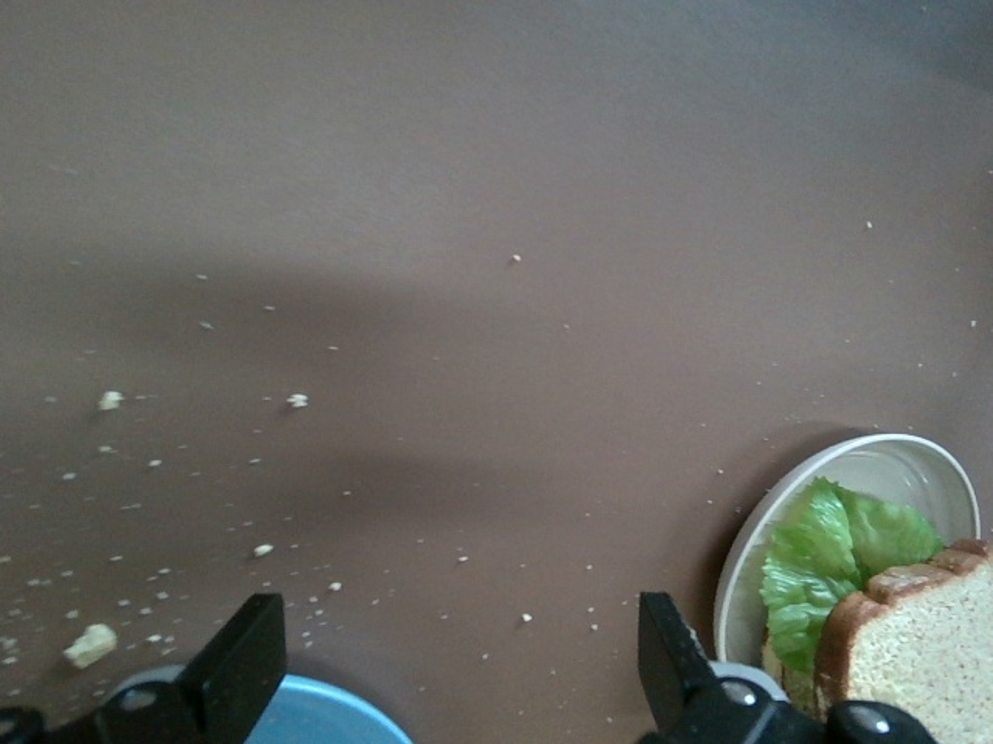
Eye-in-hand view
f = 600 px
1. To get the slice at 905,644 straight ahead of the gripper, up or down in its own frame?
down
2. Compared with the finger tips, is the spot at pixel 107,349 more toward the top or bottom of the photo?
top
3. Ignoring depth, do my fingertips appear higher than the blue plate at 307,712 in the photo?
yes
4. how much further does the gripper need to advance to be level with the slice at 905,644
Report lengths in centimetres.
13.1
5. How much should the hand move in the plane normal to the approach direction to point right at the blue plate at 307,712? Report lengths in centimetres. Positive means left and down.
(7.9, 10.0)
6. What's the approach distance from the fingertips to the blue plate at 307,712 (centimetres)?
10.0
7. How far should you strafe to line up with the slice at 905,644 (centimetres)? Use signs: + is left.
-21.5
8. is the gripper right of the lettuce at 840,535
no
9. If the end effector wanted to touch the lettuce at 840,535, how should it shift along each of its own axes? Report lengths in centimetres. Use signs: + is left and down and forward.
(-20.2, 4.2, 17.1)
